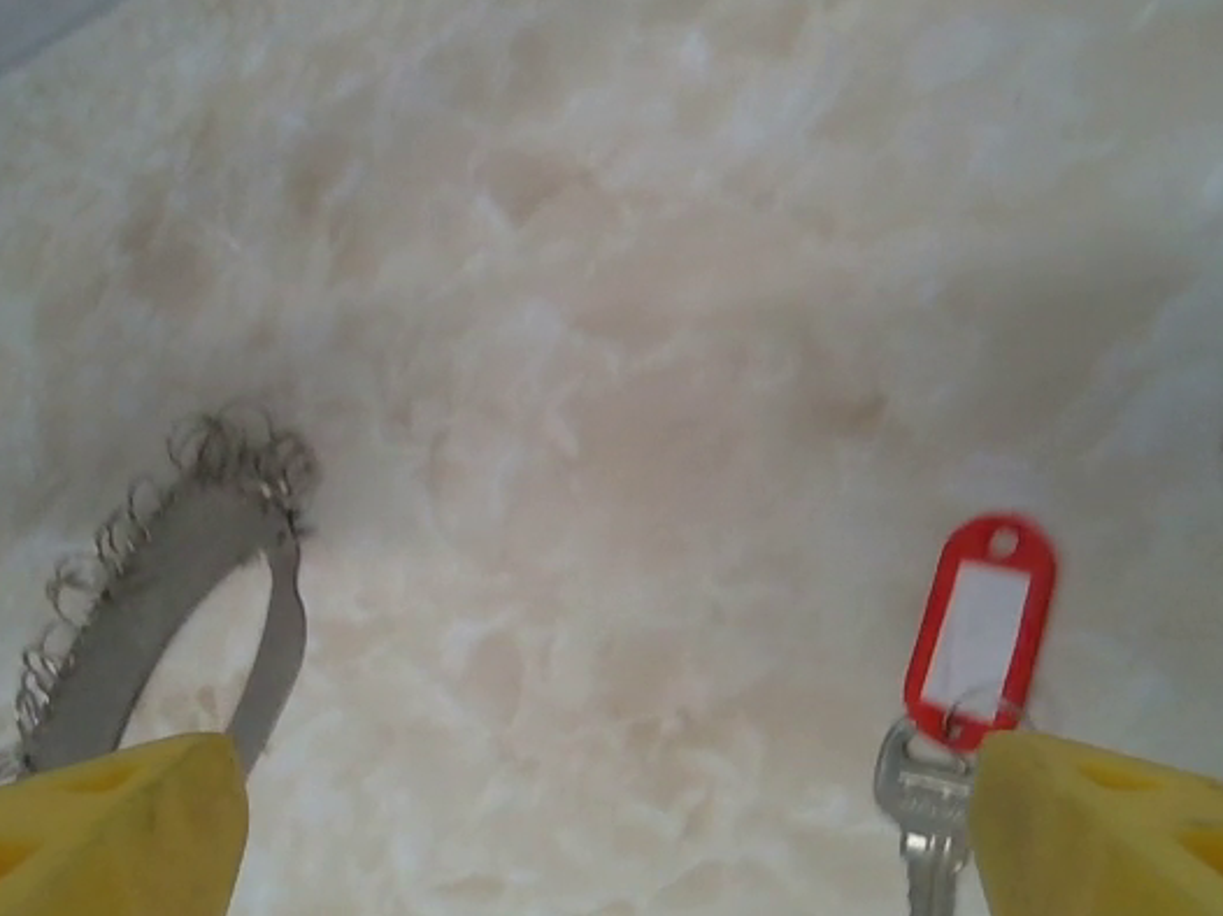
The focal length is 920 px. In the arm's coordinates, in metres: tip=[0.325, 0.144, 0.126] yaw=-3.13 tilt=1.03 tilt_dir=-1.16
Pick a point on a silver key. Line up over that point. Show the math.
Silver key: at (924, 796)
Where the gripper would land: (917, 824)
Error right in the image ≈ 0.002 m
Error up in the image ≈ 0.005 m
Image right, in the arm's axes = (cos(yaw), sin(yaw)) = (cos(-3.13), sin(-3.13)) = (-1.000, -0.012)
Image up, in the arm's axes = (-sin(yaw), cos(yaw)) = (0.012, -1.000)
Move = error right · image right + error up · image up = 0.002 · (-1.000, -0.012) + 0.005 · (0.012, -1.000) = (-0.002, -0.005) m
New position = tip + move = (0.325, 0.144) + (-0.002, -0.005) = (0.323, 0.139) m
Length of the move = √((-0.002)² + (-0.005)²) = 0.005 m
Already lined up (within 0.02 m)? 0.005 < 0.02, so yes
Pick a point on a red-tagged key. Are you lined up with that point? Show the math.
Red-tagged key: at (982, 631)
Where the gripper would land: (917, 824)
Error right in the image ≈ 0.019 m
Error up in the image ≈ 0.035 m
Image right, in the arm's axes = (cos(yaw), sin(yaw)) = (cos(-3.13), sin(-3.13)) = (-1.000, -0.012)
Image up, in the arm's axes = (-sin(yaw), cos(yaw)) = (0.012, -1.000)
Move = error right · image right + error up · image up = 0.019 · (-1.000, -0.012) + 0.035 · (0.012, -1.000) = (-0.019, -0.035) m
New position = tip + move = (0.325, 0.144) + (-0.019, -0.035) = (0.306, 0.109) m
Length of the move = √((-0.019)² + (-0.035)²) = 0.040 m
Lined up (within 0.02 m)? 0.040 ≥ 0.02, so no
